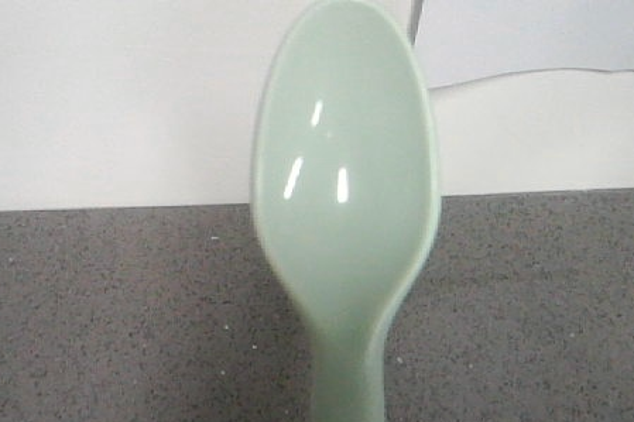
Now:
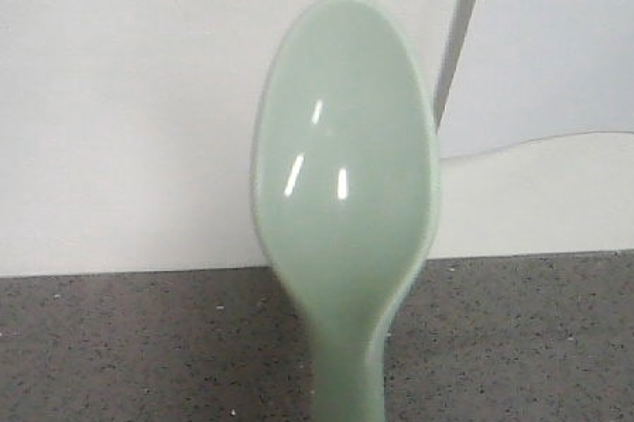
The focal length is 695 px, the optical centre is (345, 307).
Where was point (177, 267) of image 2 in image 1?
[174, 203]
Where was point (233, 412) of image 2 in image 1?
[226, 327]
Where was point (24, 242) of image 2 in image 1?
[33, 175]
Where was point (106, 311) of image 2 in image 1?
[109, 240]
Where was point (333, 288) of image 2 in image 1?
moved
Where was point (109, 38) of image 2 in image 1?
out of view
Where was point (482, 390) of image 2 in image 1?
[454, 309]
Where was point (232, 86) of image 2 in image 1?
[223, 21]
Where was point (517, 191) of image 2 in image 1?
[488, 128]
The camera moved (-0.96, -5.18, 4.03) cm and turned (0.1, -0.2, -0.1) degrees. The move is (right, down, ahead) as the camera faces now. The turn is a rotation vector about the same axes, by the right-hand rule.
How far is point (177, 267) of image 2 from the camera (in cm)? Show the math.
In image 1: (174, 203)
Lens distortion: small
With the camera's turn undone = (174, 203) rotated by (-0.1, 0.2, 0.1) degrees = (177, 204)
Parallax in y = 204 - 267 = -63 px
Pixels from centre = 204 - 307 = -103 px
Depth = (focal length × move down - pixels from centre × move ahead) / parallax = (695 × (-5.18) - (-103) × 4.03) / (-63) = (-3600.1 - (-415.09)) / (-63) = -3185.01 / (-63) = 50.6 cm
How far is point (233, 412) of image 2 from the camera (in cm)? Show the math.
In image 1: (226, 327)
Lens distortion: small
With the camera's turn undone = (226, 327) rotated by (-0.1, 0.2, 0.1) degrees = (228, 328)
Parallax in y = 328 - 412 = -84 px
Pixels from centre = 328 - 307 = 21 px
Depth = (focal length × move down - pixels from centre × move ahead) / parallax = (695 × (-5.18) - 21 × 4.03) / (-84) = (-3600.1 - 84.63) / (-84) = -3684.73 / (-84) = 43.9 cm
